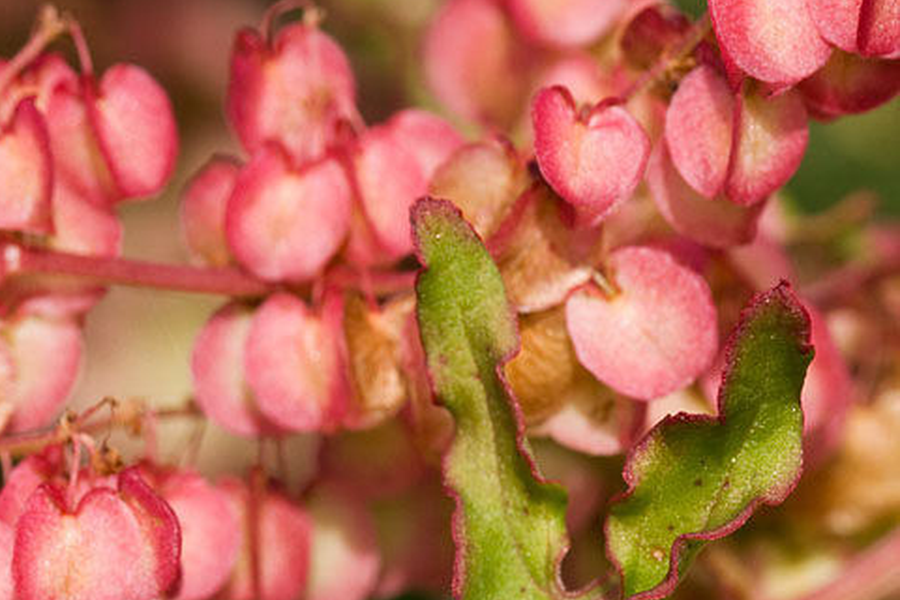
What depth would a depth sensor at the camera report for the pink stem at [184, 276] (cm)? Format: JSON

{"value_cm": 8.9}

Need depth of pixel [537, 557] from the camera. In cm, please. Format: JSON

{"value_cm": 8.6}

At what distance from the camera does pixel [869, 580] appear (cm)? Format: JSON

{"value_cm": 9.9}

